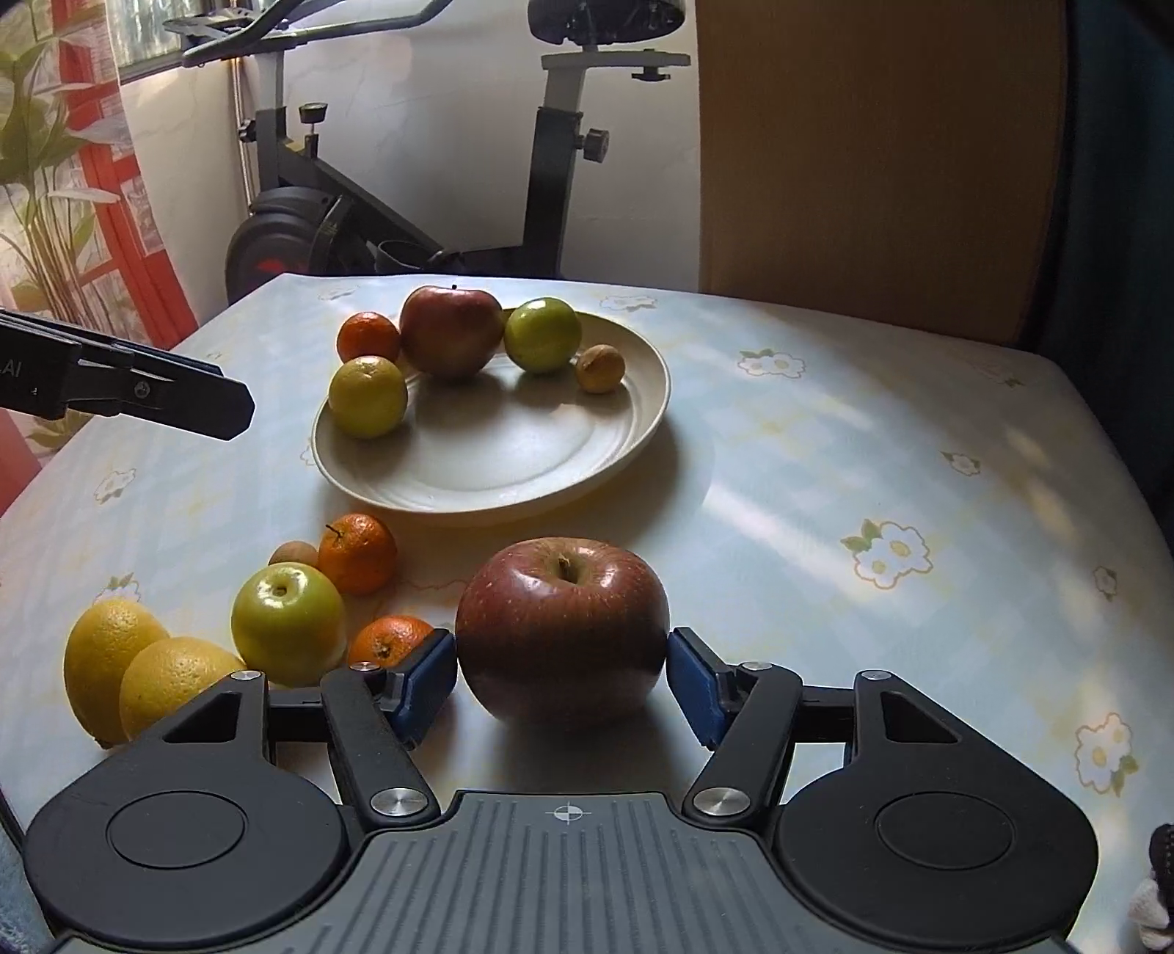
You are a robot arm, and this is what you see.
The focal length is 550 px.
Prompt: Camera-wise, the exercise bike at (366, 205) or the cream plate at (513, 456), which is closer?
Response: The cream plate, I think.

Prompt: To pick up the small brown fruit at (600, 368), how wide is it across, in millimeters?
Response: Approximately 28 mm.

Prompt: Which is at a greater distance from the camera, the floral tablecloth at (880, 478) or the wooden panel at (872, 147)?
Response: That's the wooden panel.

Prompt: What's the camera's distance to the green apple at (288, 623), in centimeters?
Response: It's about 17.7 cm away.

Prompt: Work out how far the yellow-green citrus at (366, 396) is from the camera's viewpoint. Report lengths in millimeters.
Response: I'd say 279 mm.

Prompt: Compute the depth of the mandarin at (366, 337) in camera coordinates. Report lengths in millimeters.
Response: The mandarin at (366, 337) sits about 296 mm away.

